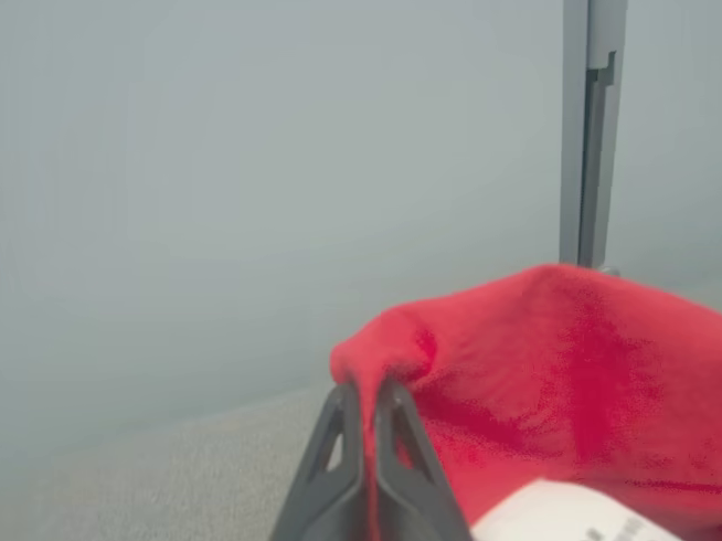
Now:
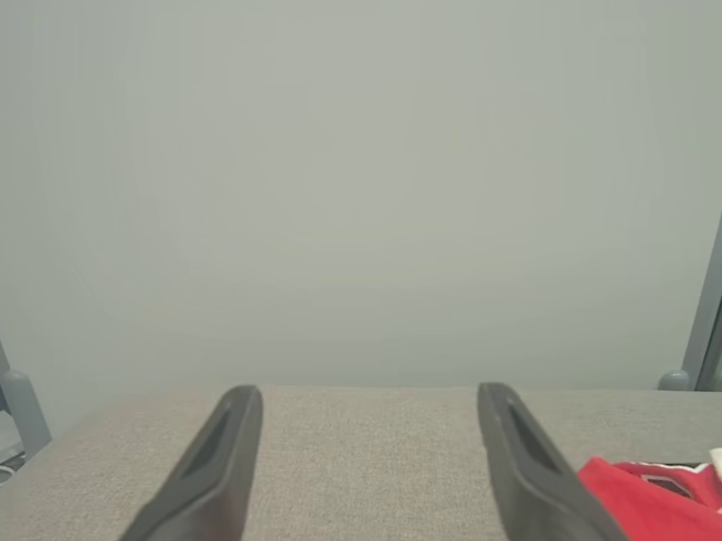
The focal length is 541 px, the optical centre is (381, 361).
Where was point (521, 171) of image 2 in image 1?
[340, 107]
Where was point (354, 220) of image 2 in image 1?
[165, 208]
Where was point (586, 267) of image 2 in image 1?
[440, 198]
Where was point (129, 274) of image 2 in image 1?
out of view
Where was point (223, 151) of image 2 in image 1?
out of view
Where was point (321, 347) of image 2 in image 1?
[177, 360]
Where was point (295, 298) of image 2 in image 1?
[126, 315]
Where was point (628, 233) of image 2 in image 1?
[473, 151]
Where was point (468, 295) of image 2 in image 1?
[323, 260]
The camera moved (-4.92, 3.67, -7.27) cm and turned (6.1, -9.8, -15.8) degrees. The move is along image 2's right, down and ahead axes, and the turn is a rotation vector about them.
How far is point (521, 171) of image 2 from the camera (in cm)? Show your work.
Match in image 1: (340, 107)
Lens distortion: small
Without the rotation = (340, 107) rotated by (-6.1, 9.8, 15.8) degrees = (492, 182)
Disparity in x = 492 - 521 = -29 px
Pixels from centre = 492 - 381 = 111 px
Depth = (focal length * move right - pixels from centre * move ahead) / disparity = (541 * (-4.92) - 111 * (-7.27)) / (-29) = (-2661.72 - (-806.97)) / (-29) = -1854.75 / (-29) = 64.0 cm
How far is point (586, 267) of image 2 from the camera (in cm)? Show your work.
Match in image 1: (440, 198)
Lens distortion: small
Without the rotation = (440, 198) rotated by (-6.1, 9.8, 15.8) degrees = (568, 288)
Disparity in y = 288 - 267 = 21 px
Pixels from centre = 288 - 361 = -73 px
Depth = (focal length * move down - pixels from centre * move ahead) / disparity = (541 * 3.67 - (-73) * (-7.27)) / 21 = (1985.47 - 530.71) / 21 = 1454.76 / 21 = 69.3 cm
